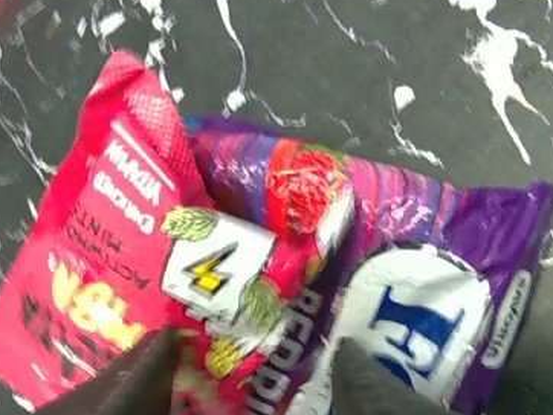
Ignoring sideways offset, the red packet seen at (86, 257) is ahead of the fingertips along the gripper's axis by 17 millimeters.
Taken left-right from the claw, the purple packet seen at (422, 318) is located 37 millimeters right.
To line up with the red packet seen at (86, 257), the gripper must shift left.
